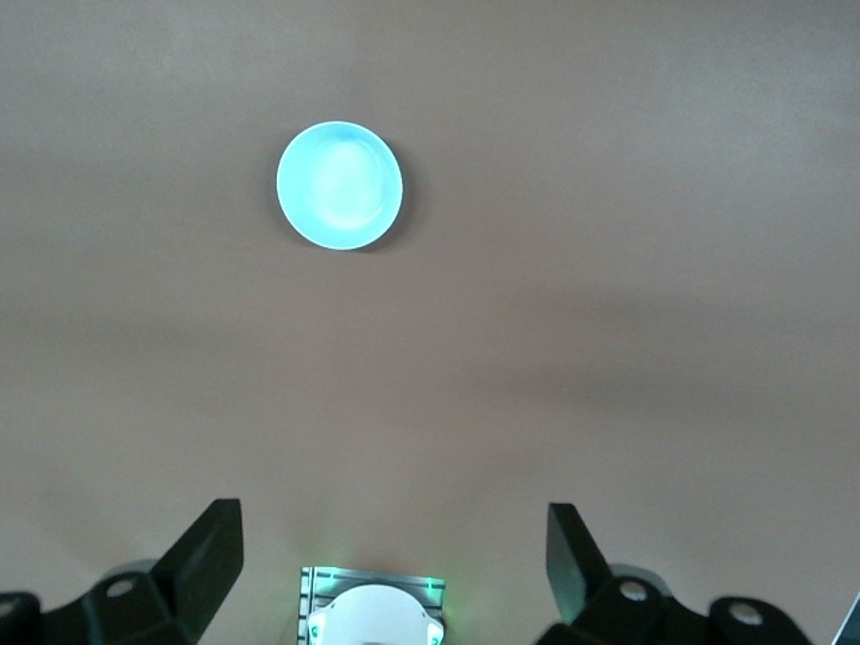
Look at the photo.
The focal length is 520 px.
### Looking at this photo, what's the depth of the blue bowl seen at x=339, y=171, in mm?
Estimated at 530 millimeters.

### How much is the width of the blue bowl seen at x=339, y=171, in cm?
Looks like 12.2 centimeters.

